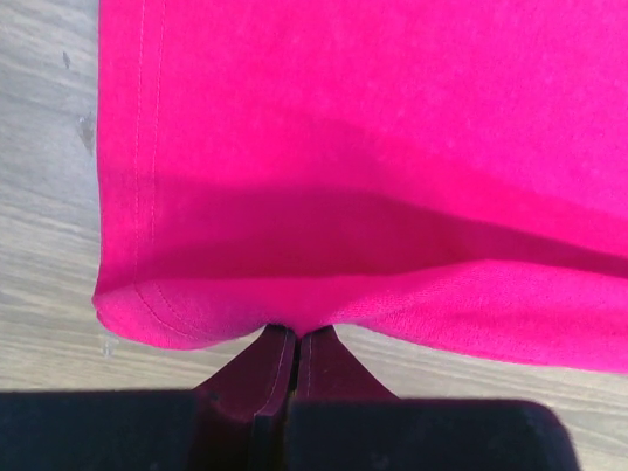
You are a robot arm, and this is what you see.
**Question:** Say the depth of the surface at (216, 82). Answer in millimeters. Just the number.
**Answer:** 171

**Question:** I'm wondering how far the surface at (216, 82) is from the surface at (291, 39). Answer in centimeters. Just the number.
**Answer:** 3.2

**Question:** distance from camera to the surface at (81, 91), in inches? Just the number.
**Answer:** 6.6

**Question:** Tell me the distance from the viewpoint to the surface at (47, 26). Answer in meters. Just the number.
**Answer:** 0.158

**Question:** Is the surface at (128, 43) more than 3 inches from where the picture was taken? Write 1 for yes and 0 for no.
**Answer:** 1

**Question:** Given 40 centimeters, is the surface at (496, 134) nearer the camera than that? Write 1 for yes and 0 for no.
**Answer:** 1

